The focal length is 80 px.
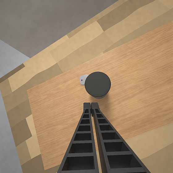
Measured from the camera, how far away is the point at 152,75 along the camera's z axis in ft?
0.670

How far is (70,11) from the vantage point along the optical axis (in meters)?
0.492

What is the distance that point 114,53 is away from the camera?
0.762ft

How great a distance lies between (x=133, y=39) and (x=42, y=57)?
28.6cm

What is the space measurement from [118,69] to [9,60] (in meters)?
2.095

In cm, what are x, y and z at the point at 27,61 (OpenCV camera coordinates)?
(-20.2, -8.5, 28.2)

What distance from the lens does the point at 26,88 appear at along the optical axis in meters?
0.262

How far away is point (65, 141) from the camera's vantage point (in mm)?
211

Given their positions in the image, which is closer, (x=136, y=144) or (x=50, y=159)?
(x=136, y=144)

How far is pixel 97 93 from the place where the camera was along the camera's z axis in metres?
0.147

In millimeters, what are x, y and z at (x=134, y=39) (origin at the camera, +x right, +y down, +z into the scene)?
(134, -131, 230)

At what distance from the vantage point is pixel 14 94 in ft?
0.869

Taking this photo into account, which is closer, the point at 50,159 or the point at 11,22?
the point at 50,159

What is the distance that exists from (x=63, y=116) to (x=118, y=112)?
5.64 inches

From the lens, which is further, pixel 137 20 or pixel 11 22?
pixel 11 22

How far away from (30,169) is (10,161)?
1.620m

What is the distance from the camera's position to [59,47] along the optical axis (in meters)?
0.270
